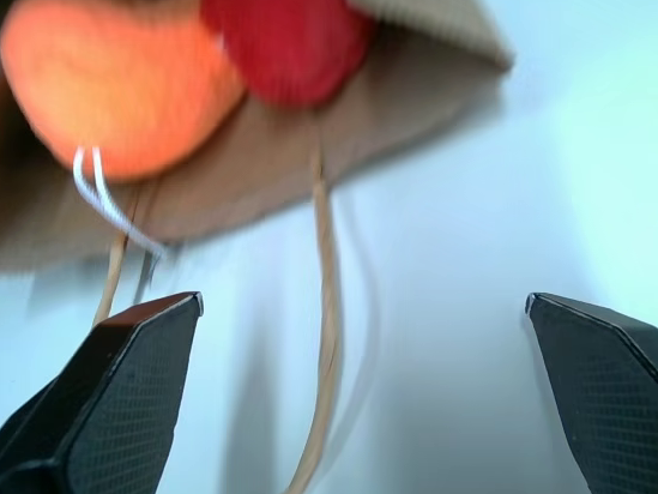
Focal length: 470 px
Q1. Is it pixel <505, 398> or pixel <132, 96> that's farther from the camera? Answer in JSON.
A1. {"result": "pixel <132, 96>"}

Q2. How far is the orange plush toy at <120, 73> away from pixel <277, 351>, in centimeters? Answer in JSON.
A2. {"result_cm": 9.8}

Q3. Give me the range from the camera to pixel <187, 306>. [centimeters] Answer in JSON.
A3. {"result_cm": 9.5}

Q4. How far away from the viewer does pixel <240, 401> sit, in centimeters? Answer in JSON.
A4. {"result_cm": 13.6}

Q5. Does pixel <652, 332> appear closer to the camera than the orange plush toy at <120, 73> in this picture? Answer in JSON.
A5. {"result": true}

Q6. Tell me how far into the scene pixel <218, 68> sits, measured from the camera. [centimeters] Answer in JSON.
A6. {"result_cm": 15.7}

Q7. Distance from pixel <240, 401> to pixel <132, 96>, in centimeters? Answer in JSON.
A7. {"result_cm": 10.0}

